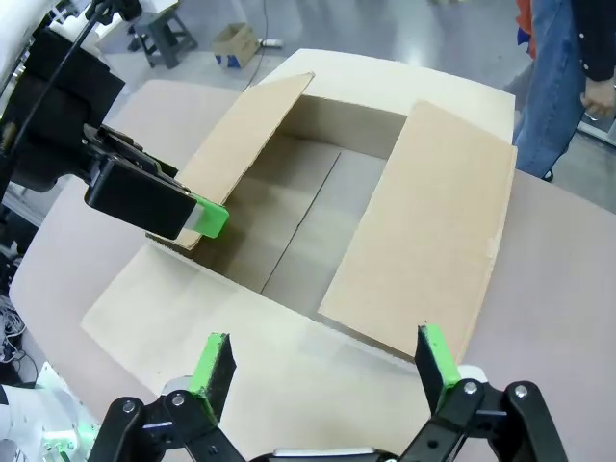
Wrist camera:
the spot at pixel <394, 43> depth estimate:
68.6 inches
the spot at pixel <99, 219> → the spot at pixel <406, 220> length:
20.3 inches
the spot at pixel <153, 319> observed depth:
12.1 inches
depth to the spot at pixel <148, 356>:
11.2 inches
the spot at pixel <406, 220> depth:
11.2 inches
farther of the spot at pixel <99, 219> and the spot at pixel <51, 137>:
The spot at pixel <99, 219>
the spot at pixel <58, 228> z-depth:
22.0 inches
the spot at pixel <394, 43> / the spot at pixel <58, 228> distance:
73.8 inches
